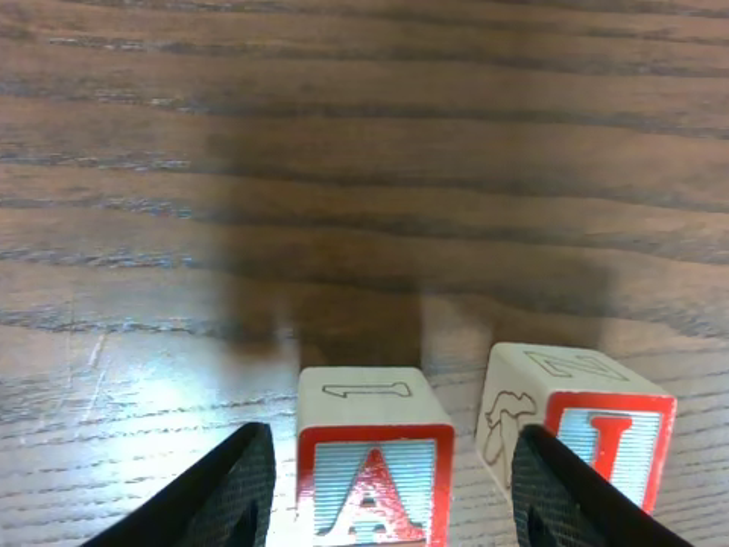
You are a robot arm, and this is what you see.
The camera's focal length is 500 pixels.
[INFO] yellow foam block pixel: yellow foam block not visible
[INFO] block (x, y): x=374, y=445
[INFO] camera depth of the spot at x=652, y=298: 0.125 m
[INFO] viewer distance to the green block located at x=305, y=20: not in the image
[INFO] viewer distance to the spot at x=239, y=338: 0.114 m
